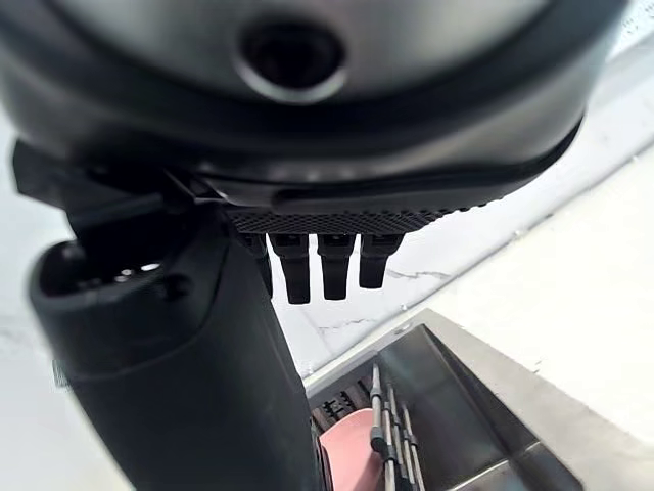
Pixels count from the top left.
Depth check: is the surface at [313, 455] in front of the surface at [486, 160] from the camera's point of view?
No
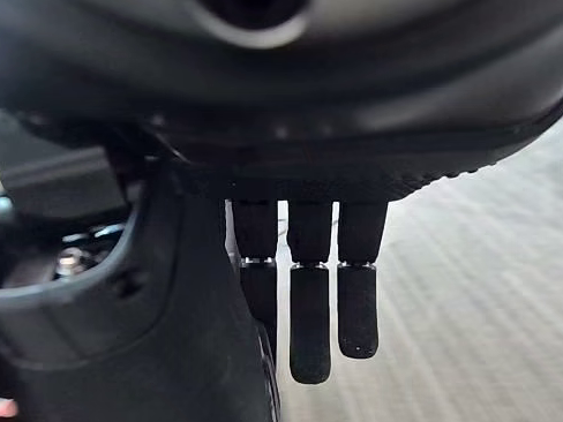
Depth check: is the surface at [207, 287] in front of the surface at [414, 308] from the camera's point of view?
Yes
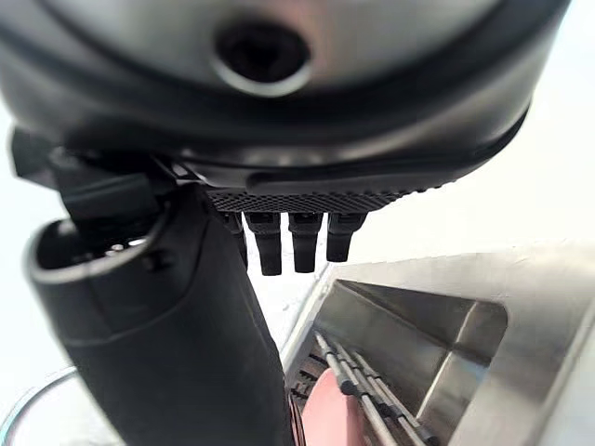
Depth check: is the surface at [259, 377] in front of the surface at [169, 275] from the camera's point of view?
No
